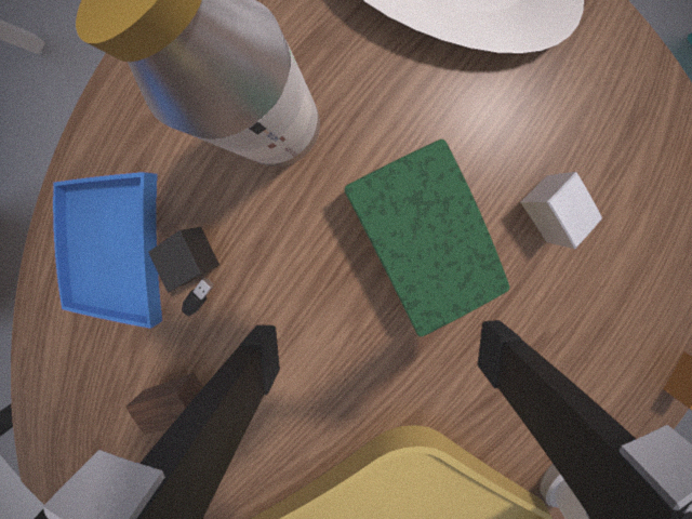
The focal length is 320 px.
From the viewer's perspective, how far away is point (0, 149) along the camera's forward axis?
104.8 cm

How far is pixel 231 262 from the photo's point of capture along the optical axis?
0.205 metres

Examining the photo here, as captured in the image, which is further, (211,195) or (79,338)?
(79,338)

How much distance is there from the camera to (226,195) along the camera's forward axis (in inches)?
7.77

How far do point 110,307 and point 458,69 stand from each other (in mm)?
315

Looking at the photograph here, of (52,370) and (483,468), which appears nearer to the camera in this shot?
(483,468)

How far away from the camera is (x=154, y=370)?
0.223 m

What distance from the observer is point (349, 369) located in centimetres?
21.4

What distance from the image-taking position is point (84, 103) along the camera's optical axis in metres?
0.188

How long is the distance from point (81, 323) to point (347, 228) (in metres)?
0.256

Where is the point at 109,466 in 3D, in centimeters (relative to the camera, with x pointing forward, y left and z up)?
(4.6, 5.1, -4.5)

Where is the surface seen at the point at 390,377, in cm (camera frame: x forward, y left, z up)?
(21.4, -3.1, -8.3)

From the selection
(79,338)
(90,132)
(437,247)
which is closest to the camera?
(437,247)

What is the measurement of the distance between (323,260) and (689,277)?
14.16 inches

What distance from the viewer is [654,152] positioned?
175mm

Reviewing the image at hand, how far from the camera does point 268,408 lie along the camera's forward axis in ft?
0.729

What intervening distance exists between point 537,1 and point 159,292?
360mm
